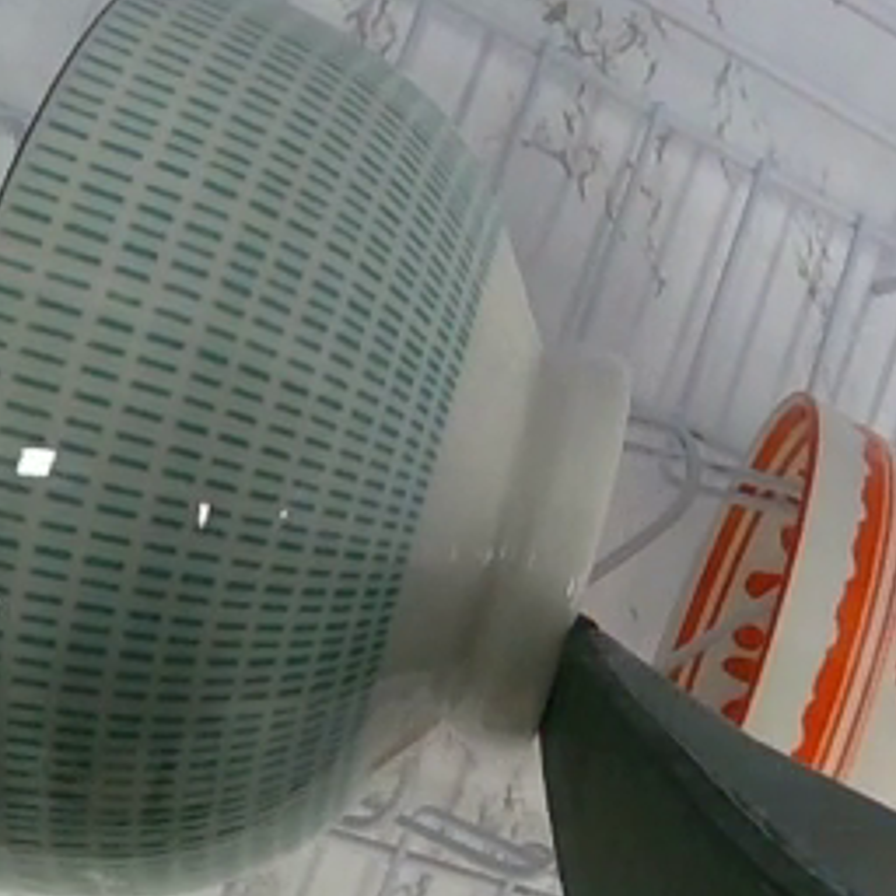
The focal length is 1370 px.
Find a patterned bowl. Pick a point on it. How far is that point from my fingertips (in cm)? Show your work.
Where the fingertips would meet: at (235, 656), depth ≈ 14.9 cm
Patterned bowl: at (264, 481), depth ≈ 11.9 cm
Ahead = object depth - fingertip depth = 11.9 - 14.9 = -3.0 cm
Right of the fingertips ≈ 0.3 cm
Down from the fingertips ≈ -1.9 cm
Straight-line distance = √(ahead² + right² + down²) = √((-3.0)² + 0.3² + (-1.9)²) = 3.6 cm
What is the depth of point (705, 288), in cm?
32.9
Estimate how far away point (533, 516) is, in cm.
13.5
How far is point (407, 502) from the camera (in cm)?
12.7
